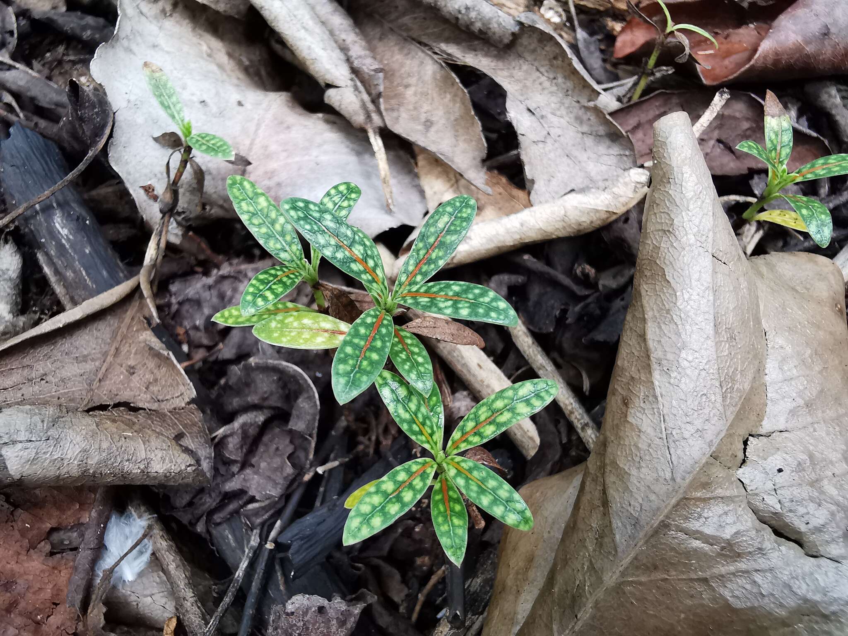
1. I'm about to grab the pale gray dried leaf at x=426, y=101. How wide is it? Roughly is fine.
0.05 m
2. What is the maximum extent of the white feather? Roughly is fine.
0.02 m
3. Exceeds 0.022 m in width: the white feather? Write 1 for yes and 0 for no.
0
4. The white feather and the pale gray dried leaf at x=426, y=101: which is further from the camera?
The pale gray dried leaf
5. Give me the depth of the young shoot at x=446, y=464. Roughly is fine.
0.14 m
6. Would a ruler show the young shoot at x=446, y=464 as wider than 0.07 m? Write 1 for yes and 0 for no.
0
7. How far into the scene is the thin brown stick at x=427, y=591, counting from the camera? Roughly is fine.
0.16 m
